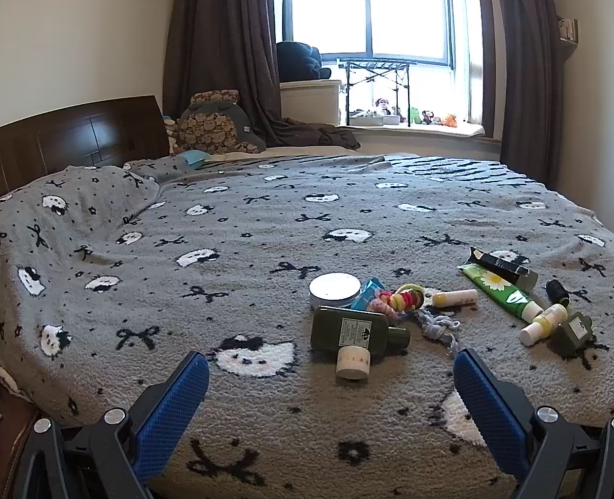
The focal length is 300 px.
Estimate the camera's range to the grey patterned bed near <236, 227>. It's 27.4in away.
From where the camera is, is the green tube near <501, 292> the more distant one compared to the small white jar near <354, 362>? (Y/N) Y
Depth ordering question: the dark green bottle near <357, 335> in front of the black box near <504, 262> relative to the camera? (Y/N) Y
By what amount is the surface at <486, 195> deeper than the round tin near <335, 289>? About 15.6in further away.
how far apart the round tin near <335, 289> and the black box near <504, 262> Roughly 10.7in in a straight line.
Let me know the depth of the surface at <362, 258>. Roughly 20.2in.
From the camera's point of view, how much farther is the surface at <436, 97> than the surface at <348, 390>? Depth difference is 74.2in.
